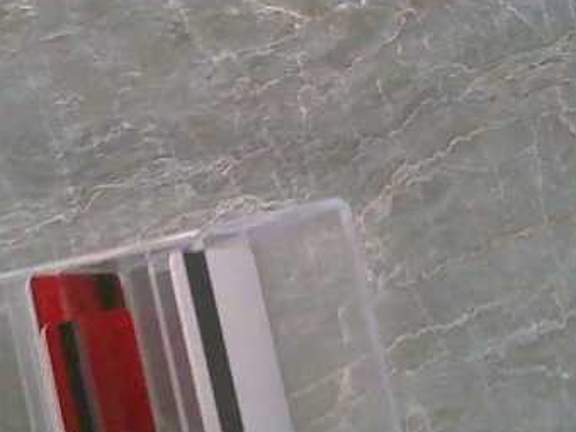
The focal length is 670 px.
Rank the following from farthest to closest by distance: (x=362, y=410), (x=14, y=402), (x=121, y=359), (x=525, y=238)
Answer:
1. (x=525, y=238)
2. (x=362, y=410)
3. (x=14, y=402)
4. (x=121, y=359)

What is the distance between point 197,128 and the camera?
21.0 centimetres

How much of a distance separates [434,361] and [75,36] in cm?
15.4

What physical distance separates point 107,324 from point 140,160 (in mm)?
62

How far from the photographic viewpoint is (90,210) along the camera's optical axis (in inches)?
7.80

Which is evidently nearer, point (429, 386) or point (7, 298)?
point (7, 298)

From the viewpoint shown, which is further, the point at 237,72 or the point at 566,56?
the point at 566,56

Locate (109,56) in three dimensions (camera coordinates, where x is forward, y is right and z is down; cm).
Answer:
(20.6, -5.6, -5.0)

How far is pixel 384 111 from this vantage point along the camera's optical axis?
0.744ft

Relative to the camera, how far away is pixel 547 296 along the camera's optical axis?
231 millimetres

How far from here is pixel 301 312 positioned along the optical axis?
210mm

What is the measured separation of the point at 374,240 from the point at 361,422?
0.057m

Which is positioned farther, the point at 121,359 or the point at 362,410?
the point at 362,410

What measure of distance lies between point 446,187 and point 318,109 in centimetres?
4.9

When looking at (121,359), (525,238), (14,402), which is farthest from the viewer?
(525,238)

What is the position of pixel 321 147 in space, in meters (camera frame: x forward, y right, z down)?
(0.219, 0.010, -0.022)

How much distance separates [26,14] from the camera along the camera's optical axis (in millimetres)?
202

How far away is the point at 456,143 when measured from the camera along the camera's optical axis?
23.1 centimetres

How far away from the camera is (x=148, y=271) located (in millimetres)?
199

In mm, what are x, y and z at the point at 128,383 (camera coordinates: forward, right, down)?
(164, -41, 43)

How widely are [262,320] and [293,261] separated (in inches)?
0.90

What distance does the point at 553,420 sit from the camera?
22.5cm
